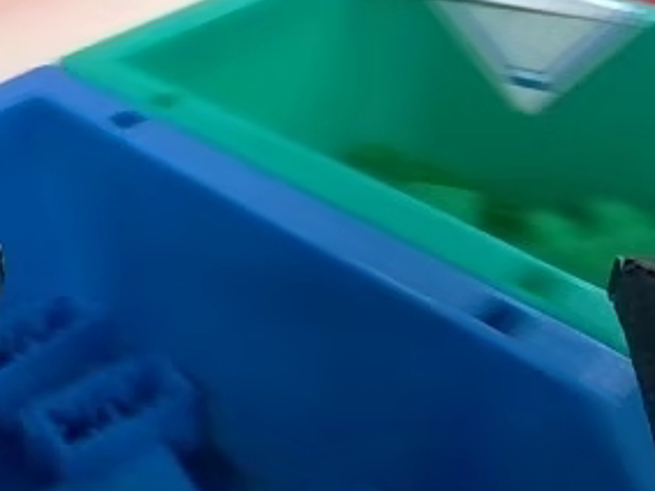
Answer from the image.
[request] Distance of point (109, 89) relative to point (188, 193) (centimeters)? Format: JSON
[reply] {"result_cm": 4.1}
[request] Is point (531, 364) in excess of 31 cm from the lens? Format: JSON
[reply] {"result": false}
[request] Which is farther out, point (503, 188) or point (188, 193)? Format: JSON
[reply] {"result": "point (503, 188)"}
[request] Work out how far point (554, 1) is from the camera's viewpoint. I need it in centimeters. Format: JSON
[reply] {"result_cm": 25.1}
